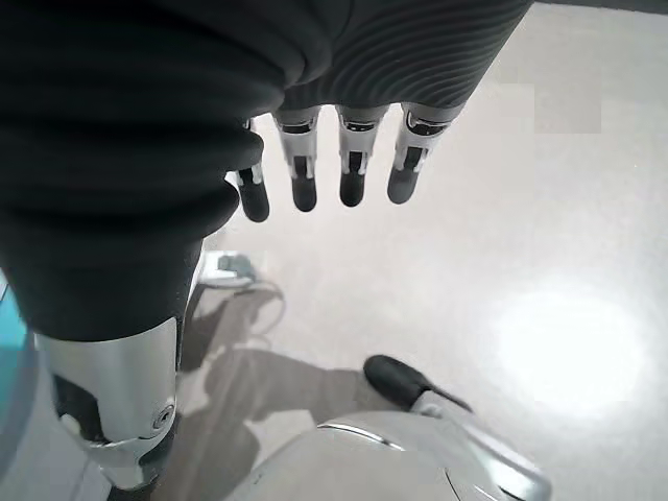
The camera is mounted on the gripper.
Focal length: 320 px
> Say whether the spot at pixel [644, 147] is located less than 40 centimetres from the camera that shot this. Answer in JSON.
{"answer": false}
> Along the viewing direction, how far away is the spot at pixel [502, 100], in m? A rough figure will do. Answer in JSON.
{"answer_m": 0.60}
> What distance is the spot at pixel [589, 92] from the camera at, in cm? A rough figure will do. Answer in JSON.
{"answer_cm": 56}
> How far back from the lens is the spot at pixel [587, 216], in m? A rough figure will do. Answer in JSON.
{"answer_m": 0.53}
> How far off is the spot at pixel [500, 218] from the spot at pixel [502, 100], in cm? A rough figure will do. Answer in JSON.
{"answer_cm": 23}
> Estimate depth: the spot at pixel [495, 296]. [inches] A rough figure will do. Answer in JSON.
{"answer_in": 22}
